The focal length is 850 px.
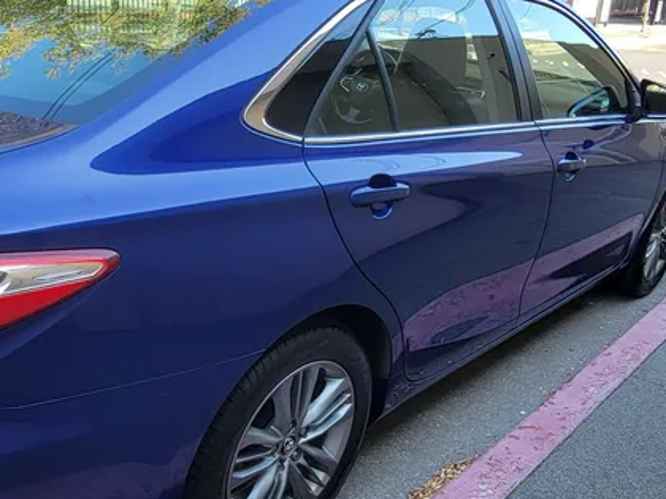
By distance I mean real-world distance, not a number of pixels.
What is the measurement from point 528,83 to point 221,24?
4.97 feet

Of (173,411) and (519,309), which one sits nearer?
(173,411)

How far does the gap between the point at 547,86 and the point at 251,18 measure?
5.42 ft

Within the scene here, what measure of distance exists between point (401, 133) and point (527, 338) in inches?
80.5

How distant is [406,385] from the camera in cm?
288

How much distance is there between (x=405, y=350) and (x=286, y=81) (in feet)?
3.27

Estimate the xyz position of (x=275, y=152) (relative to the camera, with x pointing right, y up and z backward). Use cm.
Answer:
(-15, 24, -215)

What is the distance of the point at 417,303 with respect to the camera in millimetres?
2719

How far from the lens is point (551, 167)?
3349 millimetres

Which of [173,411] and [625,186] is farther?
[625,186]

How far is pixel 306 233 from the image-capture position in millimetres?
2169

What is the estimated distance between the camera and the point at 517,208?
3.15m

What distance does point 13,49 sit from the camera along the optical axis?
2.33m

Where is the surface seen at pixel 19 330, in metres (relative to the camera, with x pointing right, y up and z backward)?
(-0.61, -0.16, -1.60)

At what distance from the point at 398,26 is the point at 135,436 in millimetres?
1598

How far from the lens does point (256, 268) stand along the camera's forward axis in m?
2.03

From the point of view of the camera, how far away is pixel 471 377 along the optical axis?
385 cm

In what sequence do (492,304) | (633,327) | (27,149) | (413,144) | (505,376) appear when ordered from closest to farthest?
(27,149), (413,144), (492,304), (505,376), (633,327)

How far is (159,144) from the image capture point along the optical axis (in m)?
1.89

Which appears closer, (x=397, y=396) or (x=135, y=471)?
(x=135, y=471)

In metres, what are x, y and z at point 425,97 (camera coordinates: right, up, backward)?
(0.30, 0.50, -2.85)

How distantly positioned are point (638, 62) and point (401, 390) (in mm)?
19906

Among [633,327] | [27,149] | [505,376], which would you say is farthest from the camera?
[633,327]
